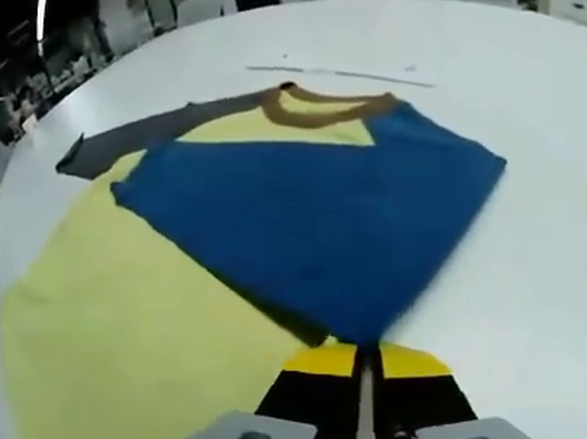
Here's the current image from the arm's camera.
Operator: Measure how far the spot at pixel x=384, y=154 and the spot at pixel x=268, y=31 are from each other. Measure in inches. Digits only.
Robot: 21.8
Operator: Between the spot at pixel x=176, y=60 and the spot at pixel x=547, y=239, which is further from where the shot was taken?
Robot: spot at pixel x=176, y=60
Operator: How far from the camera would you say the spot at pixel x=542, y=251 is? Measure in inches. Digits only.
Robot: 4.8
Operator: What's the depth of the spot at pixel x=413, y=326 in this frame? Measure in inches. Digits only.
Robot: 4.9
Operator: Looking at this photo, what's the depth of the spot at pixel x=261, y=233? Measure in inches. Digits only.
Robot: 7.1
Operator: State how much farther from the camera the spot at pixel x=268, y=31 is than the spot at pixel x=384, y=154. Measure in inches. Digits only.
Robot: 15.5
